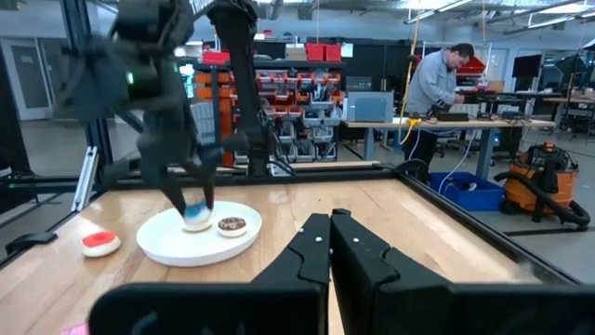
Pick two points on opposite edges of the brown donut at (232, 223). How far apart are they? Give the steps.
Actual span ≈ 4.8 cm
Edges: (218, 223), (245, 223)
Span in pixels = 245 - 218 = 27 px
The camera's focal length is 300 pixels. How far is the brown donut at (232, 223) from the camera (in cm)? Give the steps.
Distance from the camera = focal length * actual span / span in pixels = 300 * 4.8 / 27 = 53.3 cm
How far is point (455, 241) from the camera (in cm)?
49.0
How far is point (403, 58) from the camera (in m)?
4.418
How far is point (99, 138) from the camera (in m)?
0.690
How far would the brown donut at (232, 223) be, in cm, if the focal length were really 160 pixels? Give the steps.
Distance from the camera = focal length * actual span / span in pixels = 160 * 4.8 / 27 = 28.4 cm
